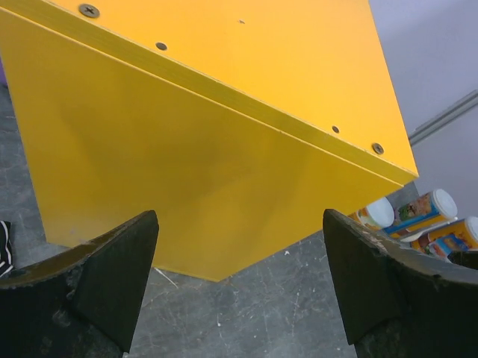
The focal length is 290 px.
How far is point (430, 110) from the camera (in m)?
0.815
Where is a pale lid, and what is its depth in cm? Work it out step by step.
Position in the image: (444, 201)
Endpoints: (437, 189), (452, 218)
Apparent size = sqrt((452 - 437)^2 + (218 - 189)^2) = 33 px
Real size ≈ 6.3 cm
Depth = focal length * real size / apparent size = 290 * 6.3 / 33 = 55.4 cm
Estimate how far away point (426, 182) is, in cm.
88.2
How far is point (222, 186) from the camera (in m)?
0.215
